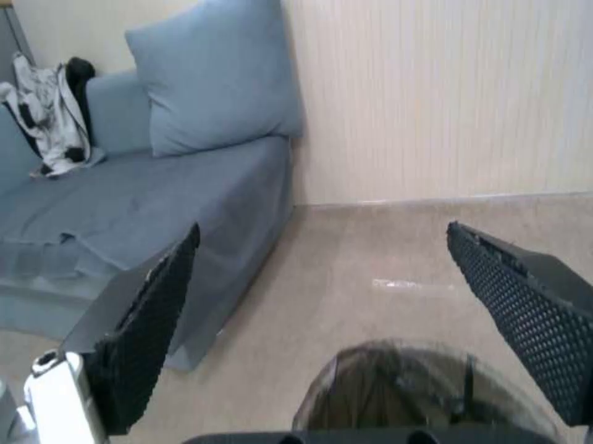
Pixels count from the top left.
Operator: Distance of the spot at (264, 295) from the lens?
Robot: 101.1 cm.
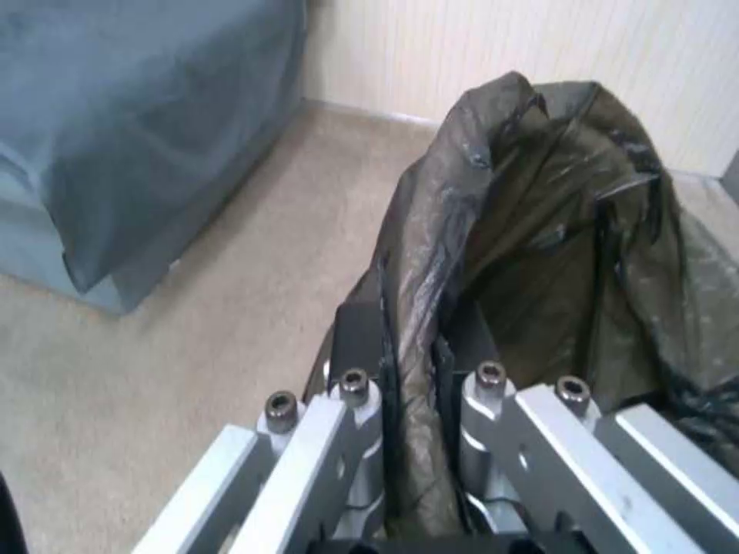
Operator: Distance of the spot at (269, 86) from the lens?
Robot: 91.1 cm.
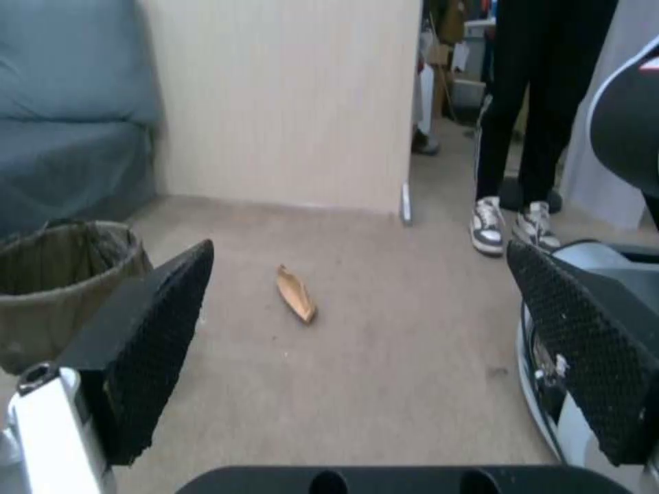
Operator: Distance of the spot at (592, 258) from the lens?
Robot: 67.4 cm.
